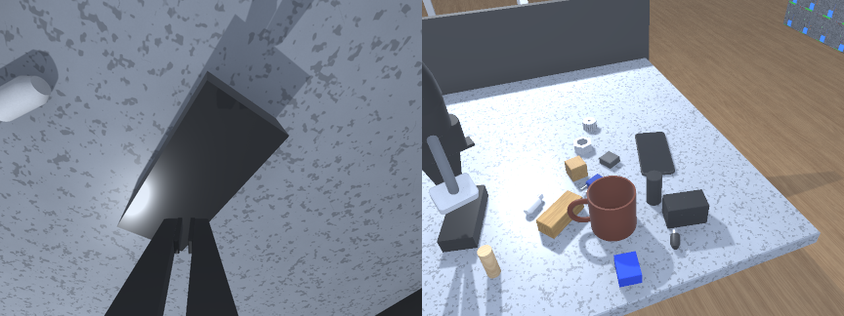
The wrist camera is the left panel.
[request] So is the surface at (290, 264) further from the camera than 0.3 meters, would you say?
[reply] No
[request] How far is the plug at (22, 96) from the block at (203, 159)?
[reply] Around 0.109 meters
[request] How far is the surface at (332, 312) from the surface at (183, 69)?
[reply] Around 0.379 meters
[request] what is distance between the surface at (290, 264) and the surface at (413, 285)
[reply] Around 0.172 meters
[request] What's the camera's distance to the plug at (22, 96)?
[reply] Around 0.119 meters
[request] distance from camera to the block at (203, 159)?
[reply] Around 0.130 meters
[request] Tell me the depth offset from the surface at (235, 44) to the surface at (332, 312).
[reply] Around 0.178 meters
